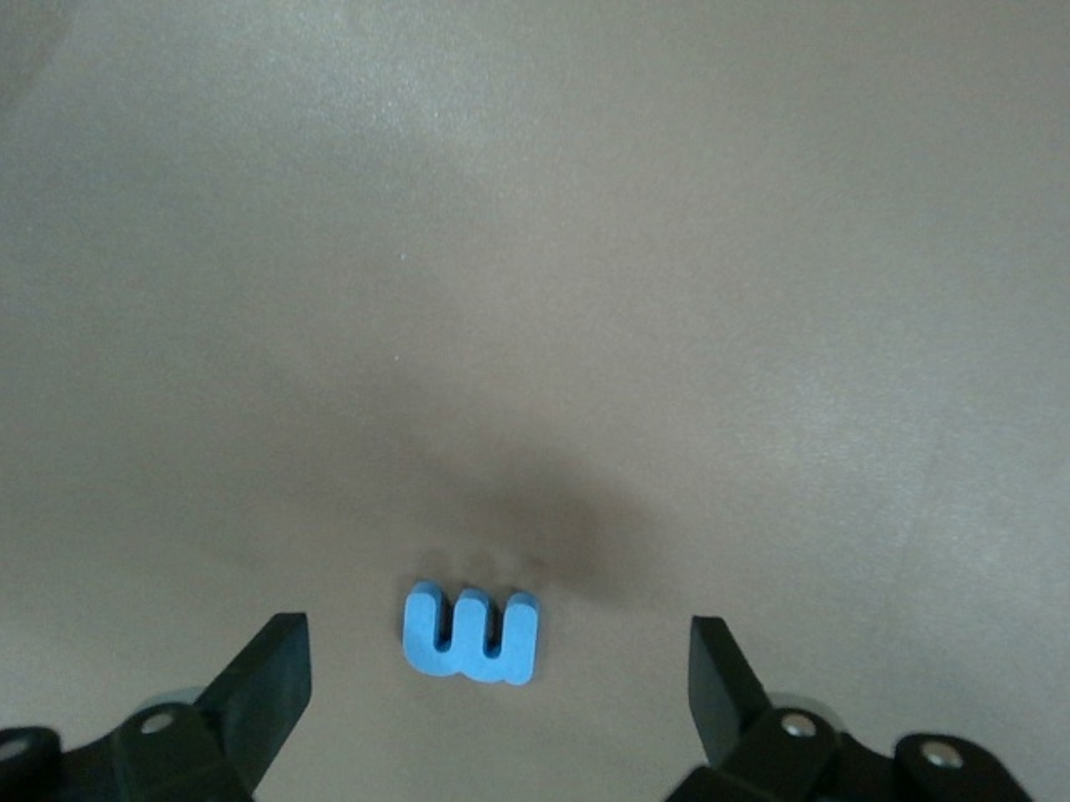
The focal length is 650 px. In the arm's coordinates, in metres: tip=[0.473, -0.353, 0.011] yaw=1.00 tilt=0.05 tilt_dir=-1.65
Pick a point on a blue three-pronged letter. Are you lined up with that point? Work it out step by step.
Blue three-pronged letter: at (472, 632)
Where the gripper would land: (503, 635)
Gap right in the image ≈ -0.008 m
Gap up in the image ≈ 0.001 m
Image right, in the arm's axes = (cos(yaw), sin(yaw)) = (cos(1.00), sin(1.00)) = (0.540, 0.841)
Image up, in the arm's axes = (-sin(yaw), cos(yaw)) = (-0.841, 0.540)
Move = gap right * image right + gap up * image up = -0.008 * (0.540, 0.841) + 0.001 * (-0.841, 0.540) = (-0.005, -0.006) m
Goal = tip + move = (0.473, -0.353) + (-0.005, -0.006) = (0.468, -0.359) m
Length of the move = sqrt((-0.005)^2 + (-0.006)^2) = 0.008 m
Lined up (within 0.02 m)? 0.008 < 0.02, so yes
